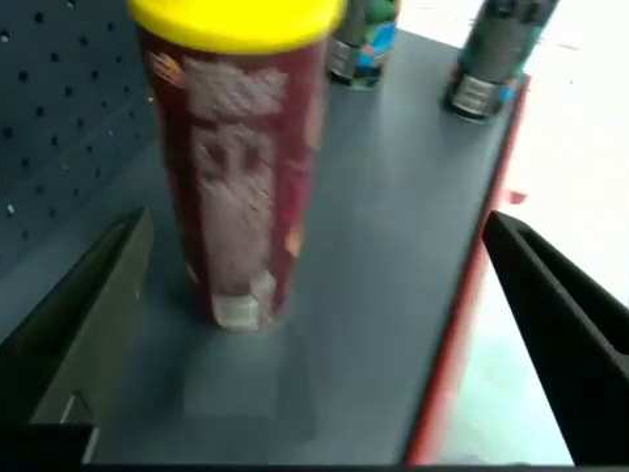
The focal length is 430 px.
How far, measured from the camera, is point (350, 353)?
27.9cm

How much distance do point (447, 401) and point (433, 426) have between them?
22mm

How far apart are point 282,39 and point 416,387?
0.217 meters

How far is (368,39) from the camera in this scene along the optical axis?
430 millimetres

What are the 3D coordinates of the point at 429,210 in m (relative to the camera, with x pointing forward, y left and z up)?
(0.365, -0.094, 0.021)

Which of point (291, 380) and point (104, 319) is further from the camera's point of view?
point (291, 380)

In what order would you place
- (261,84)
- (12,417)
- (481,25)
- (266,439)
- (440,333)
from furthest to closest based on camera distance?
(481,25) → (440,333) → (266,439) → (261,84) → (12,417)

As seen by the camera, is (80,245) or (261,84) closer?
(261,84)

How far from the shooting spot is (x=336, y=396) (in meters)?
0.260

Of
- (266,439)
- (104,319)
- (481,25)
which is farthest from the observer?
(481,25)

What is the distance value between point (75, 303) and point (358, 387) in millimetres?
211

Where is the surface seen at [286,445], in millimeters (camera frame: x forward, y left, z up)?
(240, 17, -119)

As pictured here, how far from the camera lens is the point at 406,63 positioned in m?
0.515

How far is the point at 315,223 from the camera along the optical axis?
1.134ft

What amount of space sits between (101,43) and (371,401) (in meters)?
0.309

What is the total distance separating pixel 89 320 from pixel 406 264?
27.2cm

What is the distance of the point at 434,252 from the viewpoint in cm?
33.7

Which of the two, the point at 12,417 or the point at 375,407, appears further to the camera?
the point at 375,407

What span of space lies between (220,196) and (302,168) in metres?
0.038

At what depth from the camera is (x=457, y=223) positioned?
1.178ft

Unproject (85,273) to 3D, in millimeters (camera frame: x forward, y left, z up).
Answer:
(91, 50, -8)

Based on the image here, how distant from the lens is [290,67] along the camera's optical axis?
14.7 centimetres

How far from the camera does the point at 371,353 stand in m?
0.280
